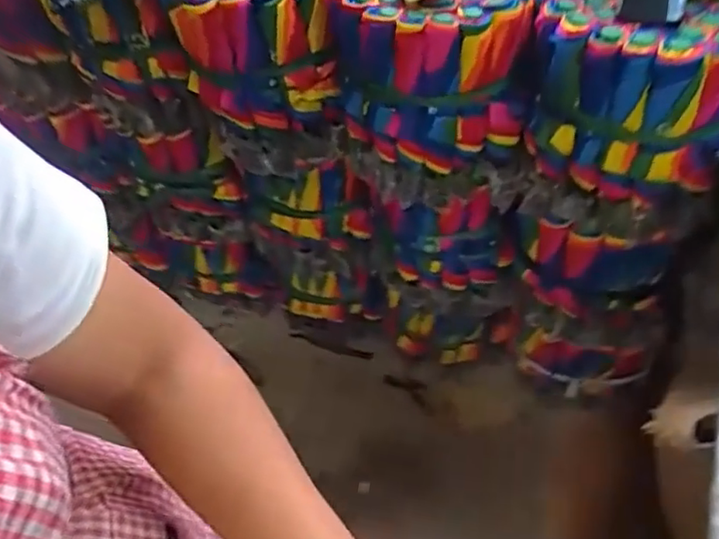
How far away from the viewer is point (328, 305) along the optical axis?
1.393 metres

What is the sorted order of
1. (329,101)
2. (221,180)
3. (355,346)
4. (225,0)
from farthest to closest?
(355,346)
(221,180)
(329,101)
(225,0)

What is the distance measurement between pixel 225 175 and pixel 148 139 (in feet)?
0.534

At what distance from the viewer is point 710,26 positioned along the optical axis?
624 millimetres

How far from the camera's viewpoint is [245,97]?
946mm

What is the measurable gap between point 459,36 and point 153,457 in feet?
1.900

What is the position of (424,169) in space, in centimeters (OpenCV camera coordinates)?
(10.3, -15.5, 88.7)

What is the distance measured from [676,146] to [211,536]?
65.5 centimetres

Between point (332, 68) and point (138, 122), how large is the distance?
1.438 feet

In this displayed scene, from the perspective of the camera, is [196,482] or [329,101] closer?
[196,482]

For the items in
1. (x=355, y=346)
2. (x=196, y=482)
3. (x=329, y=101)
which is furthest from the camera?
(x=355, y=346)

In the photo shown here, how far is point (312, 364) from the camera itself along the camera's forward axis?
4.828ft

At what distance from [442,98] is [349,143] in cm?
27.6

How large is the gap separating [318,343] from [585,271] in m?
0.787

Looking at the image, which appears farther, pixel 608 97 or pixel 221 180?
pixel 221 180

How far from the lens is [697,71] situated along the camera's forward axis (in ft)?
1.954

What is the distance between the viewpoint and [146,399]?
0.364 m

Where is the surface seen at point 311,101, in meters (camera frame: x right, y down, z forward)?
(-0.076, -0.276, 0.960)

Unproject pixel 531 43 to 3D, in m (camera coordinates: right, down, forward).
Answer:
(0.218, -0.286, 0.706)

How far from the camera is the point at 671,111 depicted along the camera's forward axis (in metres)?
0.637

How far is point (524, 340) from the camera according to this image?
1.135 meters

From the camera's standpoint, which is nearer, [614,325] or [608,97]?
[608,97]

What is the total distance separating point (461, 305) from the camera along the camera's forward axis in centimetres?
113.8
